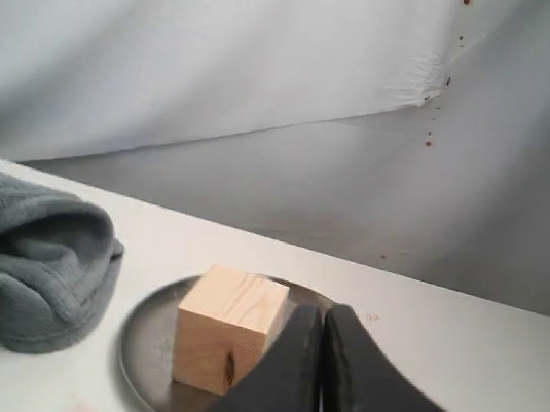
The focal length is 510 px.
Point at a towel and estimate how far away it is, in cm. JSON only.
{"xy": [55, 252], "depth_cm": 49.2}
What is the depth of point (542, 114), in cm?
92.3
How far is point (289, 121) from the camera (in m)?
0.982
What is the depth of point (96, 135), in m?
1.045
